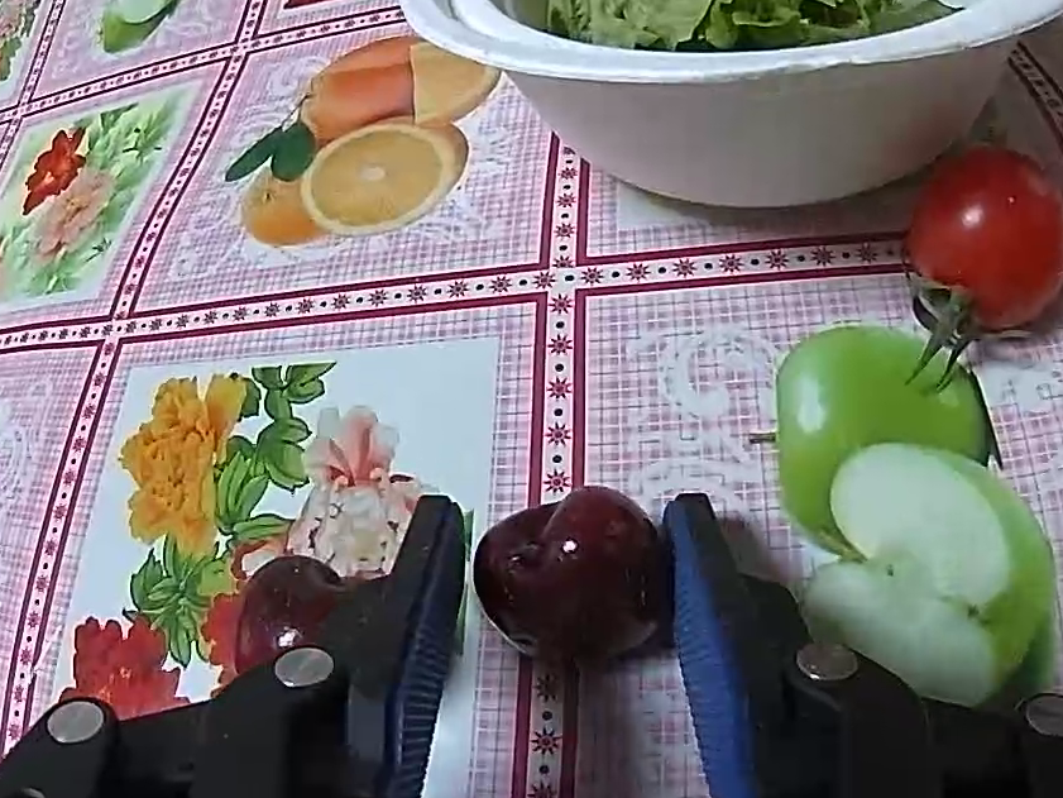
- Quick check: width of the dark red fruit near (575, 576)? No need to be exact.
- 1 in, roughly.
